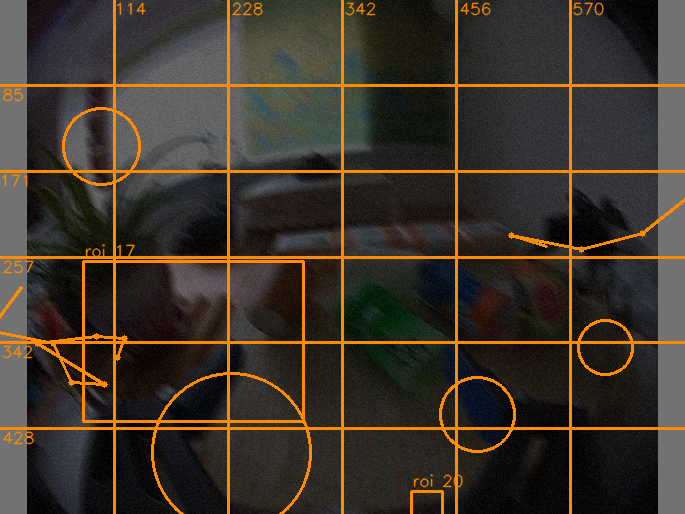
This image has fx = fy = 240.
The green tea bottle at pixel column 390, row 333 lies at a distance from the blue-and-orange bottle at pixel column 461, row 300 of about 9.7 cm.
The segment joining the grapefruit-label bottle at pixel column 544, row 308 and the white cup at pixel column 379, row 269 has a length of 20.1 cm.
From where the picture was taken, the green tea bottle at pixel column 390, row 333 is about 20.5 cm away.
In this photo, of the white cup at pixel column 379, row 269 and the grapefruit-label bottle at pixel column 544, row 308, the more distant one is the white cup.
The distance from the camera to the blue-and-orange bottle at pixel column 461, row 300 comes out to 24.2 cm.
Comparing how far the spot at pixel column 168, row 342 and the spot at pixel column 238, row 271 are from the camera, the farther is the spot at pixel column 238, row 271.
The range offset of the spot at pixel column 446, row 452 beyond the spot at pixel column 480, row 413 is 7.9 cm.
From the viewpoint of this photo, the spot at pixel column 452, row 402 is 18.9 cm away.
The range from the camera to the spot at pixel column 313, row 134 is 150.9 cm.
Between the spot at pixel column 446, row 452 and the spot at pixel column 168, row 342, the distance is 37.2 cm.
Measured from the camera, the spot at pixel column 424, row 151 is 157.4 cm away.
